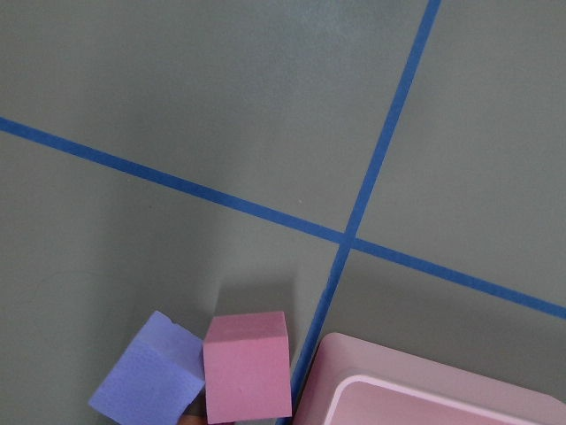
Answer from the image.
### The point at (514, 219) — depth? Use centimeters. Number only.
35.2

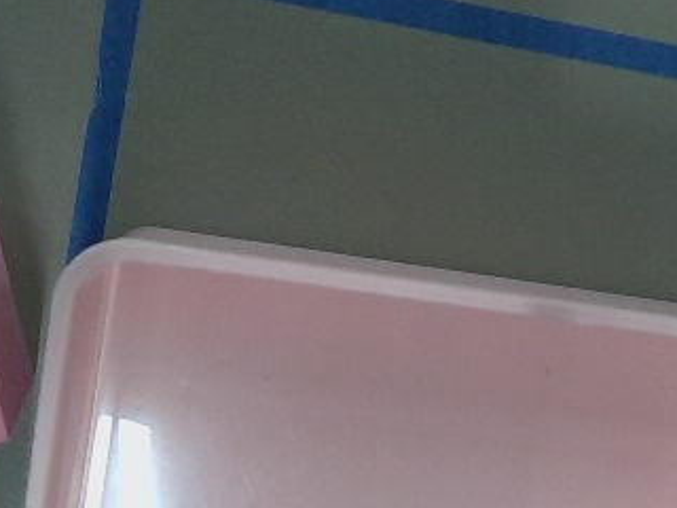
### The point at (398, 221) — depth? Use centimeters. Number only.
30.8

